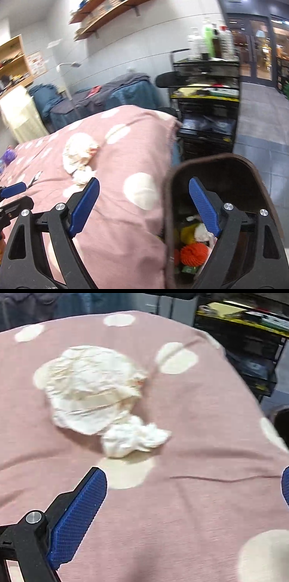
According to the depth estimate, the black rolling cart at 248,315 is 56.5cm from the camera.
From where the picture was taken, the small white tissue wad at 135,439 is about 26.2cm away.
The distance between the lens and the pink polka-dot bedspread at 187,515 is 18.7cm.
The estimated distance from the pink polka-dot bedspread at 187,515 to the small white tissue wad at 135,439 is 10.7cm.
